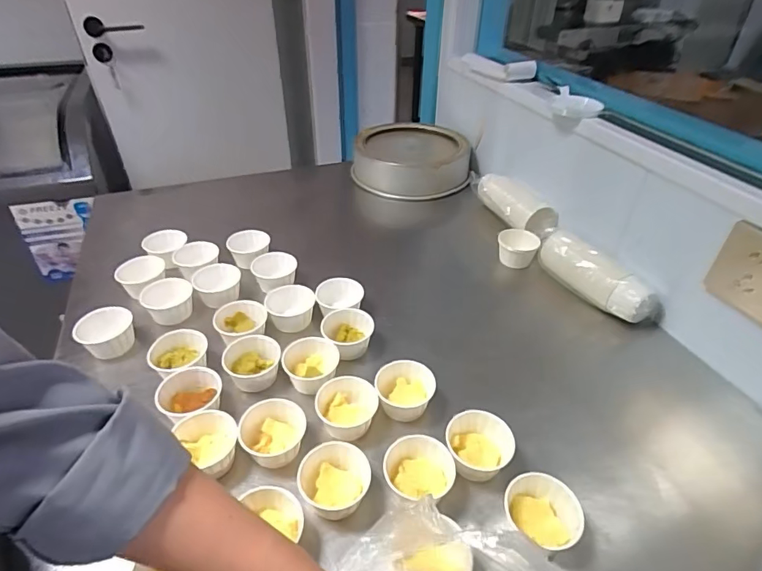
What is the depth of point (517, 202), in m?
0.83
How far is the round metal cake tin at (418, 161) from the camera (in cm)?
101.7
